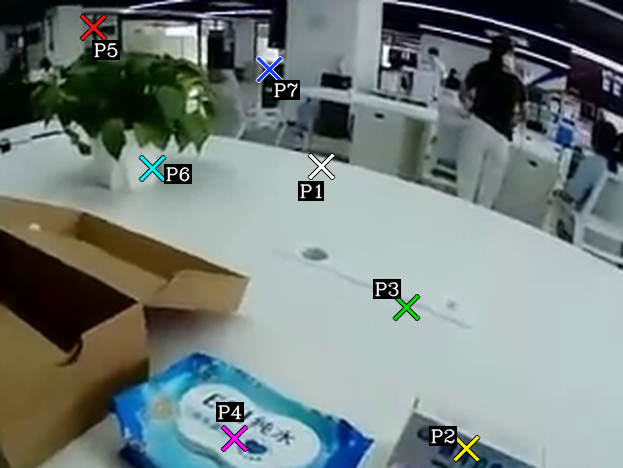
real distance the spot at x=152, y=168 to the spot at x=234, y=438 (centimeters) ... 72
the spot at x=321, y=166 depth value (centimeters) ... 111
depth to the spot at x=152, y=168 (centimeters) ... 85
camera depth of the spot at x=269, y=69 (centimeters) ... 577
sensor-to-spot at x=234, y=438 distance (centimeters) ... 26
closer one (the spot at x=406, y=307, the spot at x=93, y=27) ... spot at x=406, y=307
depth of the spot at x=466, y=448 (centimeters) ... 27
